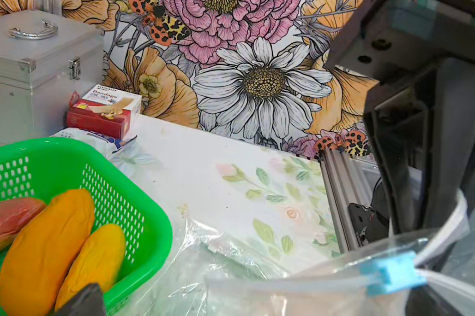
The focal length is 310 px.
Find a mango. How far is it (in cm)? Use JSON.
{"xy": [48, 243], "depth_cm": 35.5}
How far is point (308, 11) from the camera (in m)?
0.707
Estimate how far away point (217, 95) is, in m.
0.803
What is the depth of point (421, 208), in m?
0.132
